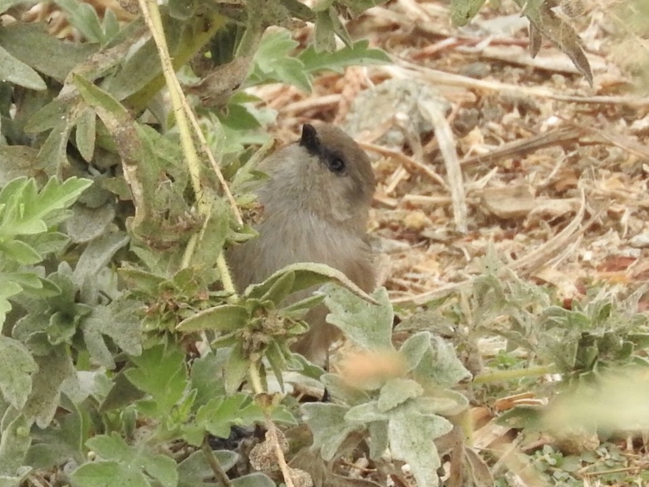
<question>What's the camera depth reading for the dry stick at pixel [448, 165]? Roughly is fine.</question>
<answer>44 cm</answer>
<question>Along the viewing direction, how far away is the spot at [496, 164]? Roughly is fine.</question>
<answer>44 cm</answer>
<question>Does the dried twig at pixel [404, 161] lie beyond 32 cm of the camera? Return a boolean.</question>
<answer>true</answer>
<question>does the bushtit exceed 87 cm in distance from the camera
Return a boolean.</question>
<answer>false</answer>
